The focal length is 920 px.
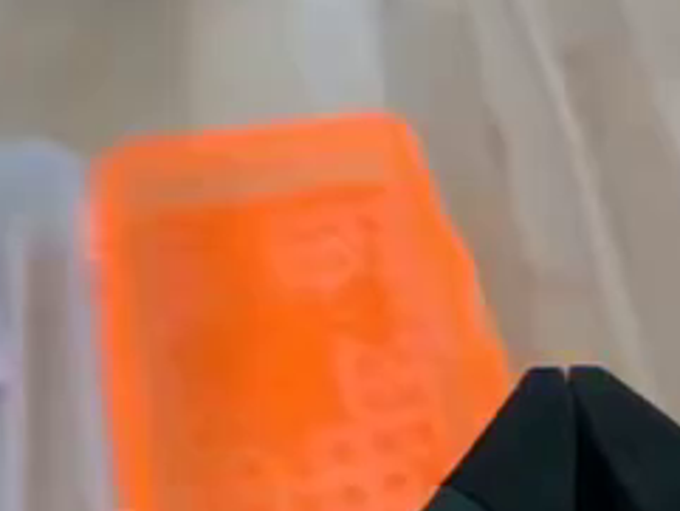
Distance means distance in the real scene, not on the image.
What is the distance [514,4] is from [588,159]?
116 mm

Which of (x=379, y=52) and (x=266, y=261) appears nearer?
(x=266, y=261)

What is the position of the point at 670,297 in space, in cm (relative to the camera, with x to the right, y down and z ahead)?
(15.2, 1.9, 40.4)

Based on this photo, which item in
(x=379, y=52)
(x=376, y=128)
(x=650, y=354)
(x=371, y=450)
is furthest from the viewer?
(x=379, y=52)

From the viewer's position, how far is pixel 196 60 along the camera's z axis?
0.475 metres

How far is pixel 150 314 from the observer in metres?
0.384

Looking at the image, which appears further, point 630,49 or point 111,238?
point 630,49

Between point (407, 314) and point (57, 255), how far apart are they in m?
0.148

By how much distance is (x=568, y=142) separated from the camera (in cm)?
45.4

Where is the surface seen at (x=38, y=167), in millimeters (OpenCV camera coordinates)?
(-132, -39, 430)

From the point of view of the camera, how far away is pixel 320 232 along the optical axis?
1.350 feet

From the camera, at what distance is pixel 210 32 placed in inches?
19.11

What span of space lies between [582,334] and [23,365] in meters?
0.228

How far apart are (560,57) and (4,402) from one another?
0.320 m

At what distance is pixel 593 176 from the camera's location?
0.442 m

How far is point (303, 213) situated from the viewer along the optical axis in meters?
0.417

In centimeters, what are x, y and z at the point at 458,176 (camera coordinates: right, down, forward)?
(5.8, -3.8, 43.9)

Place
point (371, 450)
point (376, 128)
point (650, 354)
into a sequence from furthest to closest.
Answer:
point (376, 128), point (650, 354), point (371, 450)

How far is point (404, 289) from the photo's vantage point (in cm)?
39.5

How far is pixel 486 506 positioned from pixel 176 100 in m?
0.408

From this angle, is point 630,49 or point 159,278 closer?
point 159,278

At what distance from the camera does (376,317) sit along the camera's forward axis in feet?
1.272

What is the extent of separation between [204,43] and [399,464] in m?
0.246
